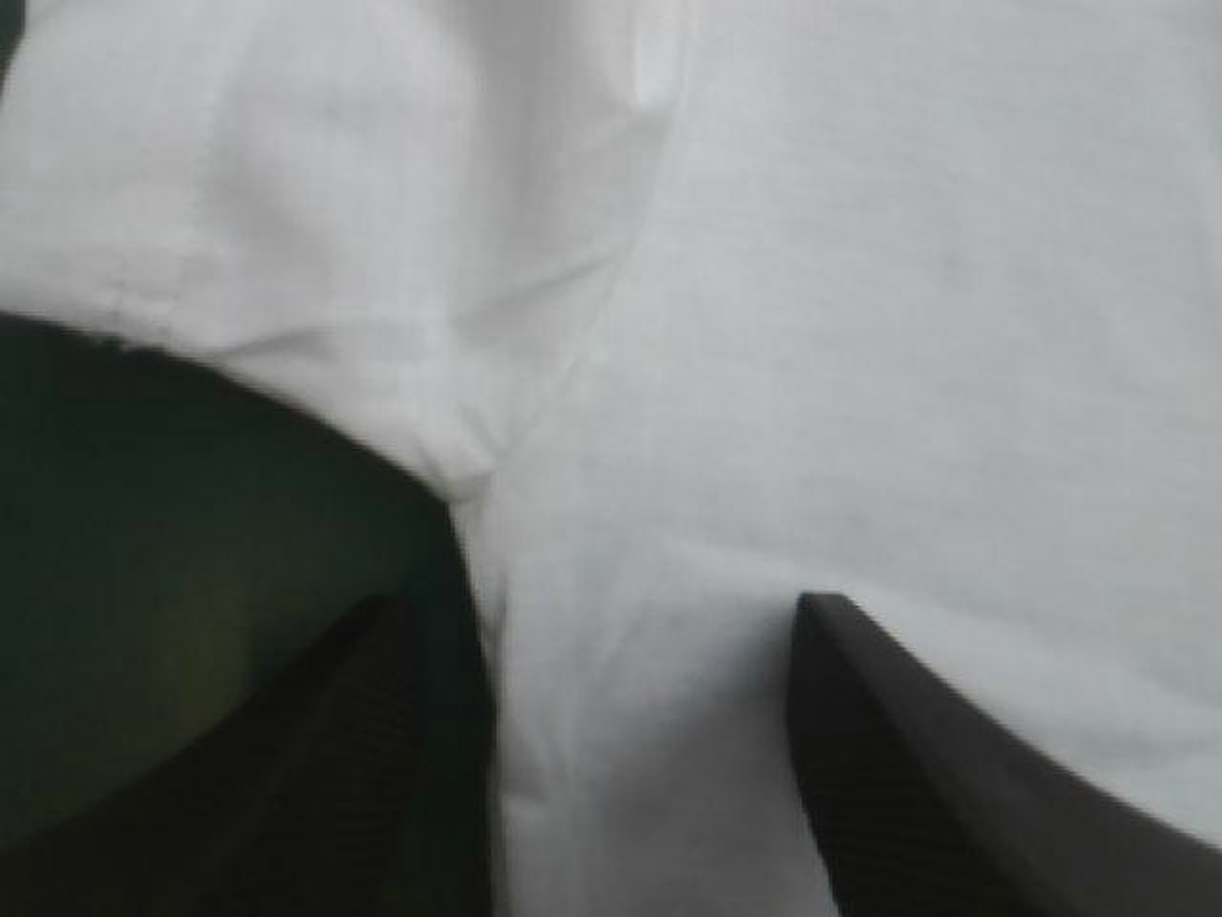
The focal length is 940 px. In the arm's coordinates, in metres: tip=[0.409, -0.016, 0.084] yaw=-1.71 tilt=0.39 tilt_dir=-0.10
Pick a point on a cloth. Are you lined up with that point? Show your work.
Cloth: at (739, 306)
Where the gripper would land: (616, 652)
Gap right in the image ≈ 0.018 m
Gap up in the image ≈ 0.045 m
Image right, in the arm's axes = (cos(yaw), sin(yaw)) = (cos(-1.71), sin(-1.71)) = (-0.139, -0.990)
Image up, in the arm's axes = (-sin(yaw), cos(yaw)) = (0.990, -0.139)
Move = gap right · image right + gap up · image up = 0.018 · (-0.139, -0.990) + 0.045 · (0.990, -0.139) = (0.042, -0.024) m
Goal = tip + move = (0.409, -0.016) + (0.042, -0.024) = (0.451, -0.040) m
Length of the move = √(0.042² + (-0.024)²) = 0.048 m
Lined up (within 0.02 m)? 0.048 ≥ 0.02, so no
